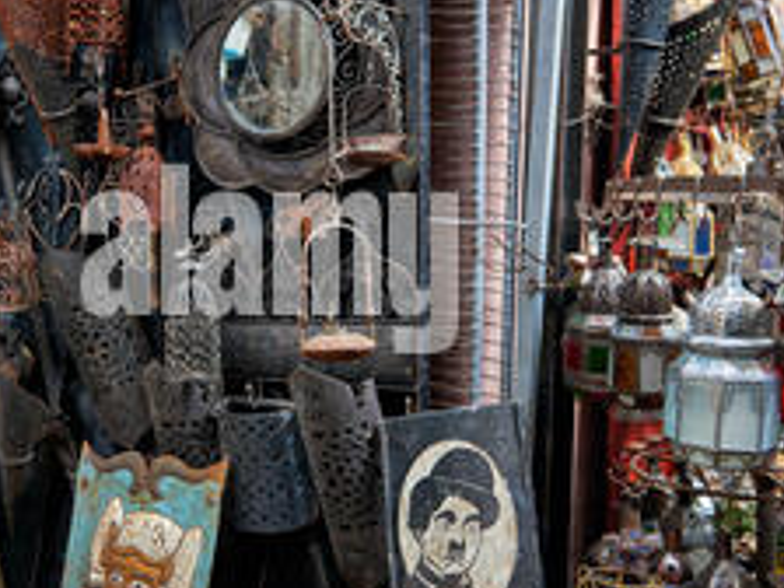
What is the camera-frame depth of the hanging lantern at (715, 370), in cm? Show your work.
Opposite edges: (734, 249), (732, 465)
Actual size parallel to the image plane ≈ 33.2 cm
Size in the image = √((734 - 732)² + (465 - 249)²) = 216 px
Focal length ≈ 930 px
Distance from the camera = focal length · actual size / size in the image = 930 · 33.2 / 216 = 142.9 cm
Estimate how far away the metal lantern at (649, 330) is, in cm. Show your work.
Opposite edges: (655, 269), (635, 408)
Actual size parallel to the image plane ≈ 25.5 cm
Size in the image = √((655 - 635)² + (408 - 269)²) = 140 px
Distance from the camera = focal length · actual size / size in the image = 930 · 25.5 / 140 = 169.4 cm
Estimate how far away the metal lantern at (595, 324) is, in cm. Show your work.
Opposite edges: (604, 251), (588, 395)
Actual size parallel to the image plane ≈ 27.6 cm
Size in the image = √((604 - 588)² + (395 - 251)²) = 145 px
Distance from the camera = focal length · actual size / size in the image = 930 · 27.6 / 145 = 177.0 cm
